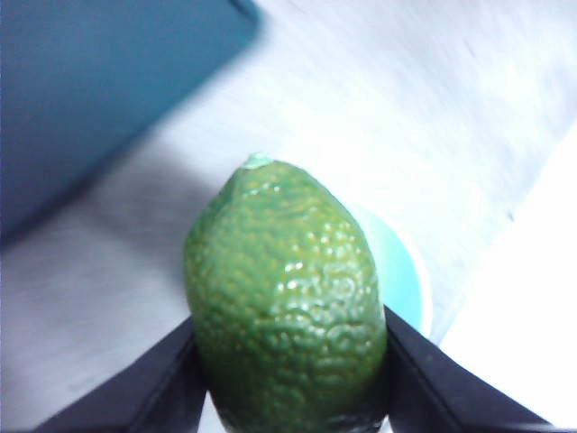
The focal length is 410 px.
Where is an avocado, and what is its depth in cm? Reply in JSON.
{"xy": [287, 308], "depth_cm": 7.8}
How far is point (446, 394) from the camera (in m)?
0.075
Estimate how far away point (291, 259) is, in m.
0.081
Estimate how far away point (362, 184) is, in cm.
30.7
